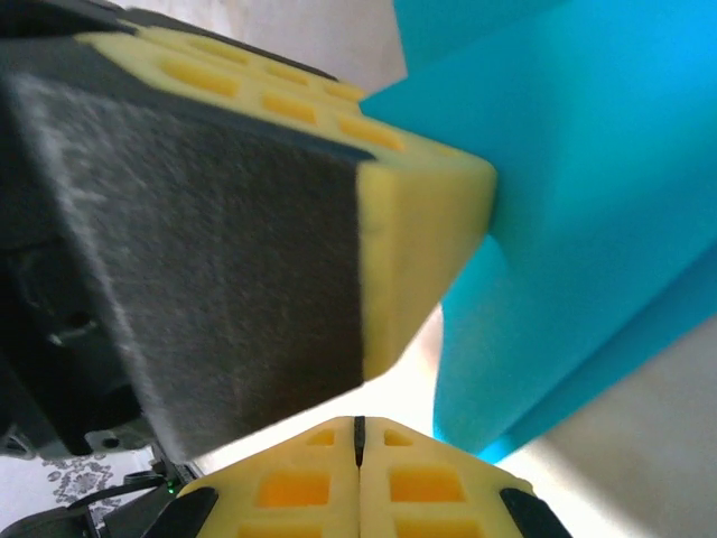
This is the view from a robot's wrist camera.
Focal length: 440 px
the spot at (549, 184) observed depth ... 7.5 cm.
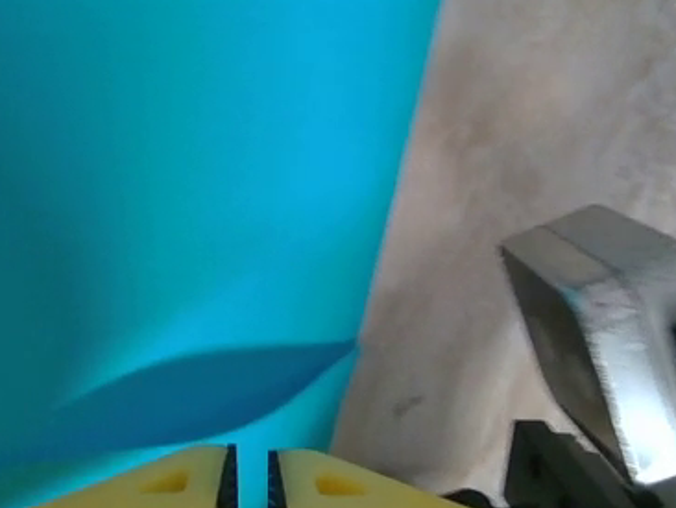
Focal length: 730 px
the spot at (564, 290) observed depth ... 13.1 cm.
